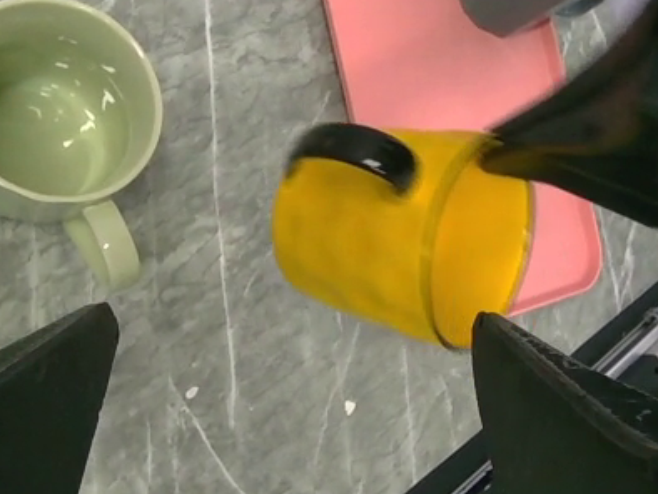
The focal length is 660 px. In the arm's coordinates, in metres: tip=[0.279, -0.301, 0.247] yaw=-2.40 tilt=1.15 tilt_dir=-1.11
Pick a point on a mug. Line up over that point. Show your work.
Mug: pixel (394, 229)
Going straight down, the gripper lands at: (82, 348)
Offset right in the image ≈ 0.070 m
Offset up in the image ≈ 0.040 m
Image right, in the arm's axes = (cos(yaw), sin(yaw)) = (cos(-2.40), sin(-2.40)) = (-0.737, -0.675)
Image up, in the arm's axes = (-sin(yaw), cos(yaw)) = (0.675, -0.737)
Move = offset right × image right + offset up × image up = 0.070 × (-0.737, -0.675) + 0.040 × (0.675, -0.737) = (-0.025, -0.077) m
Goal = tip + move = (0.279, -0.301) + (-0.025, -0.077) = (0.254, -0.378) m
Length of the move = √((-0.025)² + (-0.077)²) = 0.081 m
Already lined up (within 0.02 m)? 0.081 ≥ 0.02, so no
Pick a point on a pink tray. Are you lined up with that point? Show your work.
Pink tray: pixel (416, 67)
Going straight down, the gripper lands at: (82, 348)
Offset right in the image ≈ 0.217 m
Offset up in the image ≈ 0.209 m
Image right, in the arm's axes = (cos(yaw), sin(yaw)) = (cos(-2.40), sin(-2.40)) = (-0.737, -0.675)
Image up, in the arm's axes = (-sin(yaw), cos(yaw)) = (0.675, -0.737)
Move = offset right × image right + offset up × image up = 0.217 × (-0.737, -0.675) + 0.209 × (0.675, -0.737) = (-0.019, -0.301) m
Goal = tip + move = (0.279, -0.301) + (-0.019, -0.301) = (0.260, -0.602) m
Length of the move = √((-0.019)² + (-0.301)²) = 0.302 m
Lined up (within 0.02 m)? 0.302 ≥ 0.02, so no
